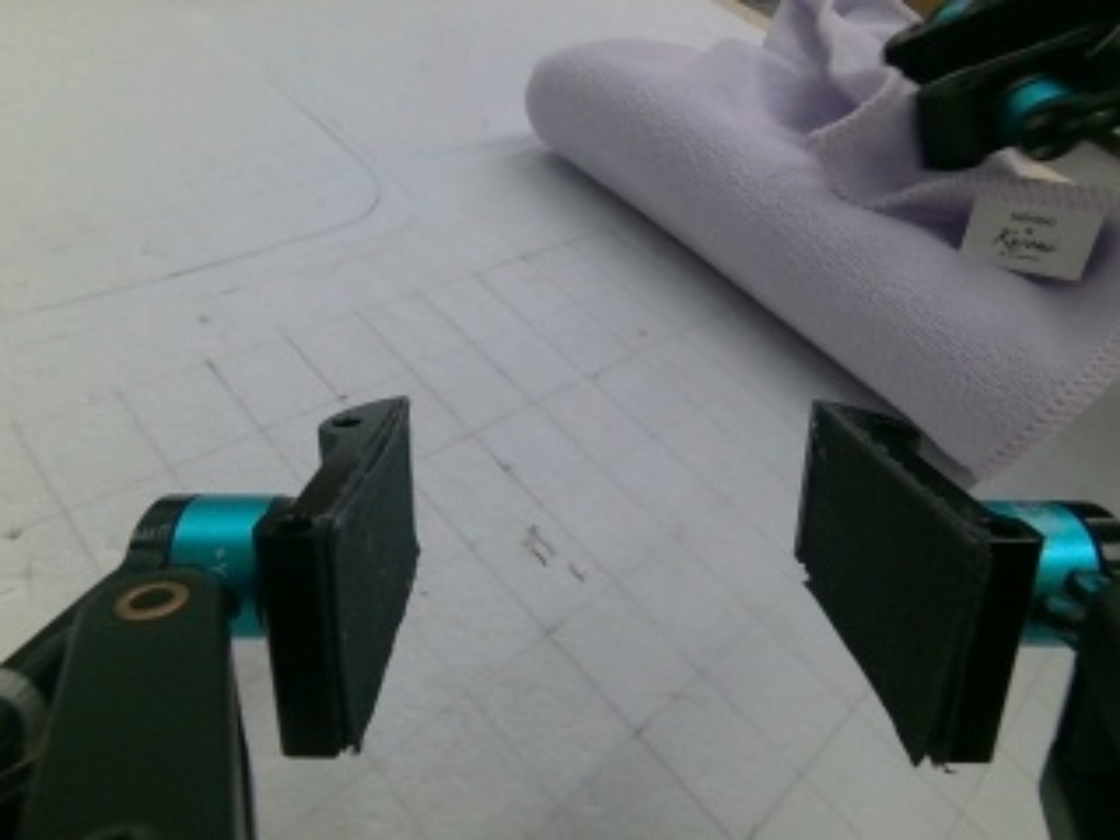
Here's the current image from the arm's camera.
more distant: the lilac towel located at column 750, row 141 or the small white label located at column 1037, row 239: lilac towel
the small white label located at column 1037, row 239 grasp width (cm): 1.6
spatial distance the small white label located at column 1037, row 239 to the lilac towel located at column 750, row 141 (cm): 8.1
